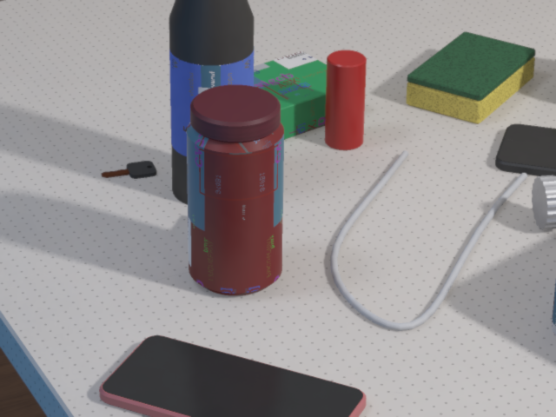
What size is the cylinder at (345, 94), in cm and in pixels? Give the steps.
True span ≈ 7.7 cm
Endpoints: (343, 150), (347, 50)
Apparent span = √((347 - 343)² + (150 - 50)²) = 100 px
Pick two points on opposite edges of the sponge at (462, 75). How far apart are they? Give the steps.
True span ≈ 8.3 cm
Endpoints: (421, 65), (518, 89)
Apparent span = √((518 - 421)² + (89 - 65)²) = 100 px
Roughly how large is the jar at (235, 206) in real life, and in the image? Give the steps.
True span ≈ 14.1 cm
Endpoints: (235, 84), (235, 295)
Apparent span = 295 - 84 = 211 px
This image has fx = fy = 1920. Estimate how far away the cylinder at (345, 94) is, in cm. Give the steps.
Distance from the camera = focal length · true span / apparent span = 1920 · 7.7 / 100 = 147.8 cm
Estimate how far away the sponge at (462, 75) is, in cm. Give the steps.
Distance from the camera = focal length · true span / apparent span = 1920 · 8.3 / 100 = 159.4 cm
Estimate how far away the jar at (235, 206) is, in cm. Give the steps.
Distance from the camera = focal length · true span / apparent span = 1920 · 14.1 / 211 = 128.3 cm
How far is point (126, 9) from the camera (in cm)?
170.8
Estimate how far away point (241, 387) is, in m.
1.19
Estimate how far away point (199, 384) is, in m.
1.19
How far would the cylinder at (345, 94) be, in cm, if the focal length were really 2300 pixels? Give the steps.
Distance from the camera = focal length · true span / apparent span = 2300 · 7.7 / 100 = 177.1 cm
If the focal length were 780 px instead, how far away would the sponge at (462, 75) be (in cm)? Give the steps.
Distance from the camera = focal length · true span / apparent span = 780 · 8.3 / 100 = 64.7 cm
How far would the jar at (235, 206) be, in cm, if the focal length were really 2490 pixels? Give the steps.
Distance from the camera = focal length · true span / apparent span = 2490 · 14.1 / 211 = 166.4 cm
